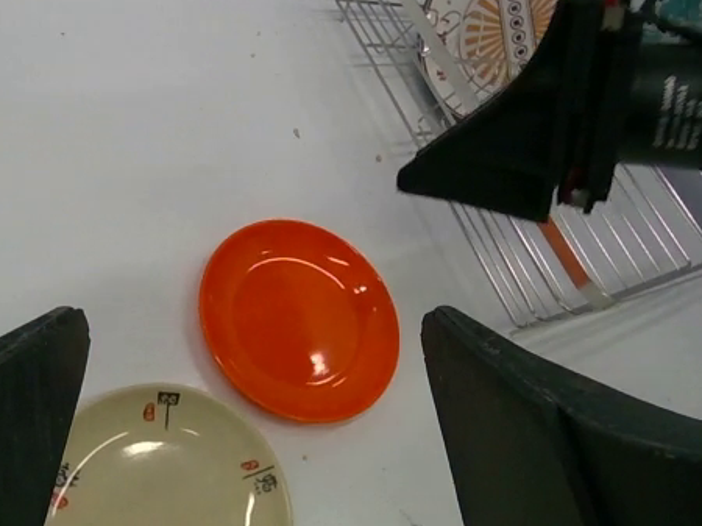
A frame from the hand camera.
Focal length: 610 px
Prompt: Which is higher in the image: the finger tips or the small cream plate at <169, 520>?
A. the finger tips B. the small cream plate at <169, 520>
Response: A. the finger tips

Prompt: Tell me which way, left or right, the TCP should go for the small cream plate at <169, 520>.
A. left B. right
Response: A. left

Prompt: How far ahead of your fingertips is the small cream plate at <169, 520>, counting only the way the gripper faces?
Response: 1.4 centimetres

